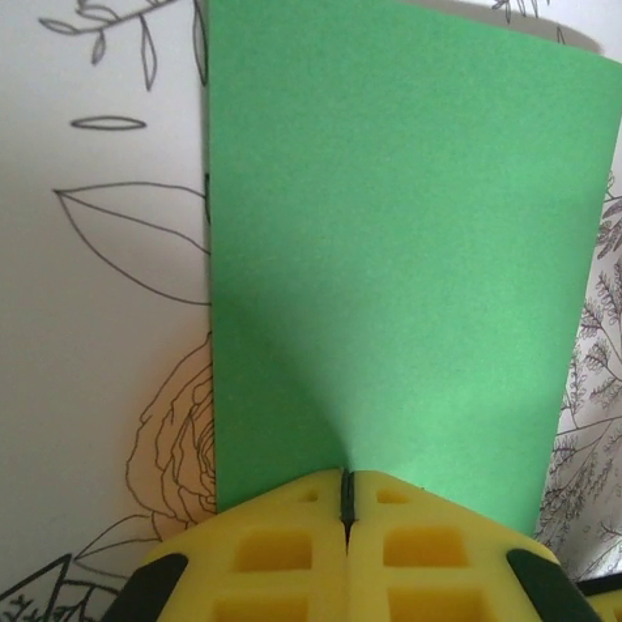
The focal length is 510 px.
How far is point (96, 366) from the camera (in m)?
0.062
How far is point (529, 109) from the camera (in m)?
0.105
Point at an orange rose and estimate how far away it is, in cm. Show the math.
Location: (171, 458)
Opposite edges: (137, 438), (214, 437)
Span in pixels = √((214 − 137)² + (438 − 437)²) = 77 px
Real span ≈ 1.1 cm
Distance from the camera = focal length × real span / span in pixels = 510 × 1.1 / 77 = 7.3 cm
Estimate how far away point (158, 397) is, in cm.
6.8
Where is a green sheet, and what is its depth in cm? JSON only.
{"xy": [413, 154], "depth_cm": 8.8}
